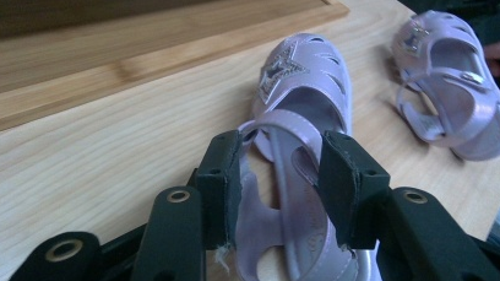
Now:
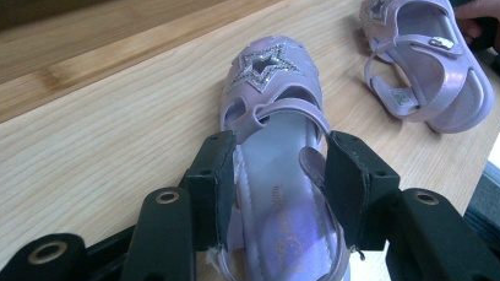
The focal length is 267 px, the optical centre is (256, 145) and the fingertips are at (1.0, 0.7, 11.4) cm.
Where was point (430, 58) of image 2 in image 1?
[461, 90]
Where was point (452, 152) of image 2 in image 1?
[475, 179]
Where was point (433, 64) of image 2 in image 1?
[462, 96]
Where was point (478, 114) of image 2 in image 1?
out of view
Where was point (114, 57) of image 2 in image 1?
[176, 58]
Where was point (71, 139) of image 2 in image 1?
[137, 127]
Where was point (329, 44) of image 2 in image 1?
[362, 69]
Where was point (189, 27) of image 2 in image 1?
[240, 39]
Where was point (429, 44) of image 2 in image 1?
[461, 78]
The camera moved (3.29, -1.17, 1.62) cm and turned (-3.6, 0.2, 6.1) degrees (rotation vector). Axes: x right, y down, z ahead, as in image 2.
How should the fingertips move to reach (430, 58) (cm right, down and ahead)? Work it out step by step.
Same point in image 1: (461, 90)
Lens distortion: small
Corrected for the turn = (461, 90) rotated by (3.6, -0.2, -6.1) degrees = (455, 51)
Disparity in x = 455 - 430 = 25 px
Pixels from centre = 455 - 256 = 199 px
Depth = (focal length × move right - pixels from centre × move ahead) / disparity = (267 × 3.29 - 199 × 1.62) / 25 = (878.43 - 322.38) / 25 = 556.05 / 25 = 22.2 cm
Right of the camera ≈ 14.7 cm
Down from the camera ≈ -7.3 cm
Offset = (right, down, depth) - fingertips = (14.7, -7.3, 22.2) - (1.0, 0.7, 11.4) = (13.7, -8.0, 10.8) cm
Between the fingers? no
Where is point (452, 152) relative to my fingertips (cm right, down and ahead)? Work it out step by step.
Same point in image 1: (475, 179)
Lens distortion: small
Corrected for the turn = (475, 179) rotated by (3.6, -0.2, -6.1) degrees = (474, 139)
Disparity in x = 474 - 452 = 22 px
Pixels from centre = 474 - 256 = 218 px
Depth = (focal length × move right - pixels from centre × move ahead) / disparity = (267 × 3.29 - 218 × 1.62) / 22 = (878.43 - 353.16) / 22 = 525.27 / 22 = 23.9 cm
Right of the camera ≈ 17.8 cm
Down from the camera ≈ 0.7 cm
Offset = (right, down, depth) - fingertips = (17.8, 0.7, 23.9) - (1.0, 0.7, 11.4) = (16.8, 0.0, 12.5) cm
Between the fingers? no
